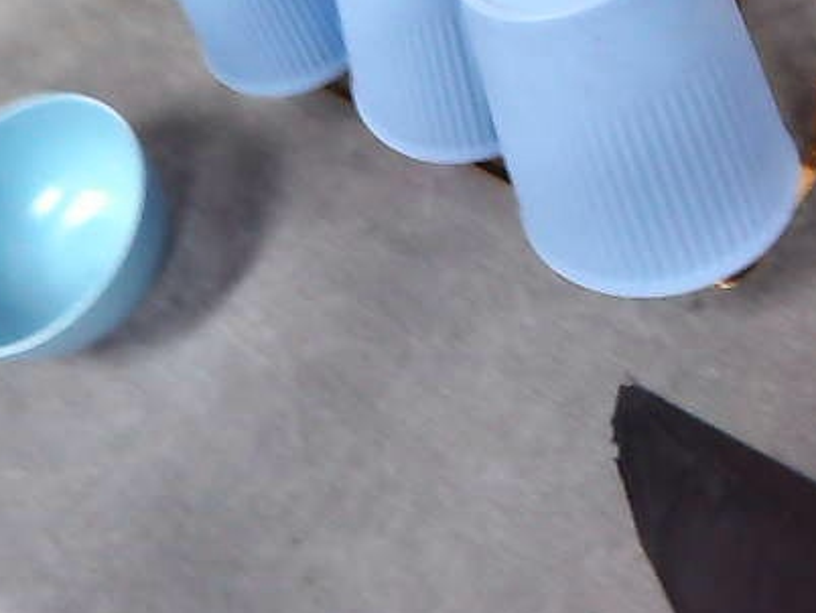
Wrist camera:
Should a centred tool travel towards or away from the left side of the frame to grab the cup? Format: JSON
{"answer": "away from"}
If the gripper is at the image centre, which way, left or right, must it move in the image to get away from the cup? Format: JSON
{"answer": "left"}
